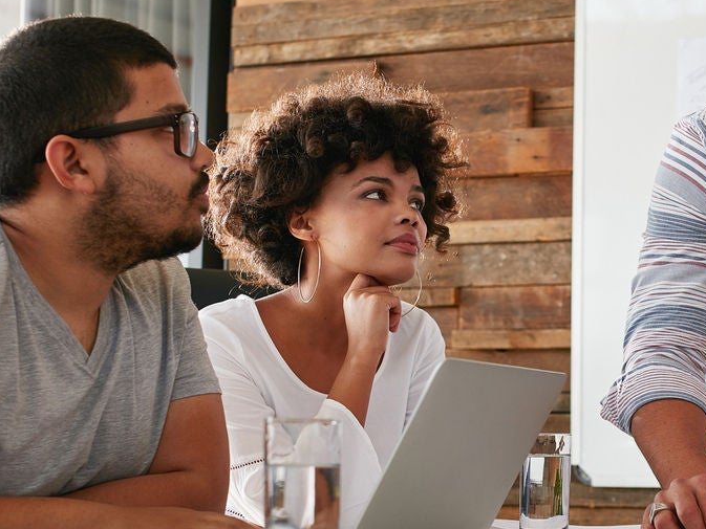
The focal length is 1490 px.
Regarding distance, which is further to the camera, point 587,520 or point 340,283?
point 587,520

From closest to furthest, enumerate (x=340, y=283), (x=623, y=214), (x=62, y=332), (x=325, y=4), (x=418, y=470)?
(x=418, y=470) < (x=62, y=332) < (x=340, y=283) < (x=623, y=214) < (x=325, y=4)

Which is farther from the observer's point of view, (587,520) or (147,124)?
(587,520)

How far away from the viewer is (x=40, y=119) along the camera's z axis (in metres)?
1.72

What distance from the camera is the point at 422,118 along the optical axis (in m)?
2.59

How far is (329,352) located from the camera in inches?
94.8

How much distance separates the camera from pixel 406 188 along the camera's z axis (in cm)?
245

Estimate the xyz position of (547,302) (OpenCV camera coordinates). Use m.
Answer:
(0.49, 0.09, 3.72)

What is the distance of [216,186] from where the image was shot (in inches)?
107

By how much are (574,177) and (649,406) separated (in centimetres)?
196

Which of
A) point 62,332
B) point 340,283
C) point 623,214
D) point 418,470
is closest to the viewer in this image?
point 418,470

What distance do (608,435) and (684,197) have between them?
1.66 metres

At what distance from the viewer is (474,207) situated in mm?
3859

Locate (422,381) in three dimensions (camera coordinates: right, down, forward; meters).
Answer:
(0.11, 0.19, 2.41)

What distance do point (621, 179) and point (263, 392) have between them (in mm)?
1572

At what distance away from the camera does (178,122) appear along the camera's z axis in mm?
1756

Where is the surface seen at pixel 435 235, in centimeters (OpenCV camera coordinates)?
(16, -6, 281)

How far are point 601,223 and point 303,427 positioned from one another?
2.60 metres

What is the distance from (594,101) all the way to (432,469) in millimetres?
2500

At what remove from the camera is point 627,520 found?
139 inches

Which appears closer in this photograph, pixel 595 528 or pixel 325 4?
pixel 595 528

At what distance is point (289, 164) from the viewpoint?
2515mm

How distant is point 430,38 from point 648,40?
66 cm
